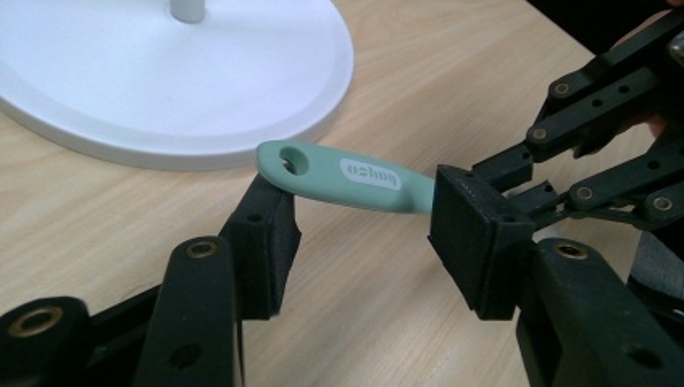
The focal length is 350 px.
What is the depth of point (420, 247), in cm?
18.7
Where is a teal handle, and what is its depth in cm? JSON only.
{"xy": [331, 174], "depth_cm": 9.8}
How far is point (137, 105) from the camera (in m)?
0.164
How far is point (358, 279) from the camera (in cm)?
16.7
